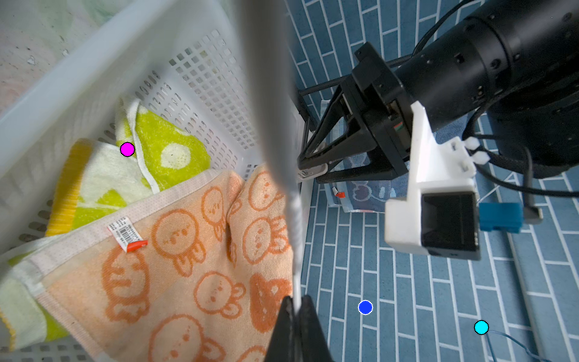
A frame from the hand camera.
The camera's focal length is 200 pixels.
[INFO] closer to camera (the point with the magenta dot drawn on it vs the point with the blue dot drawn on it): the point with the magenta dot drawn on it
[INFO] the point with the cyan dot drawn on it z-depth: 43.9 centimeters
